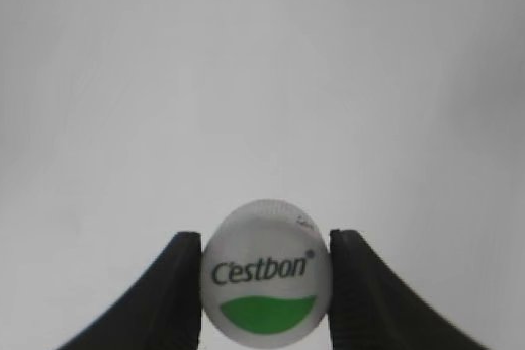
6.6 cm of clearance, enough for the white cap?
Yes.
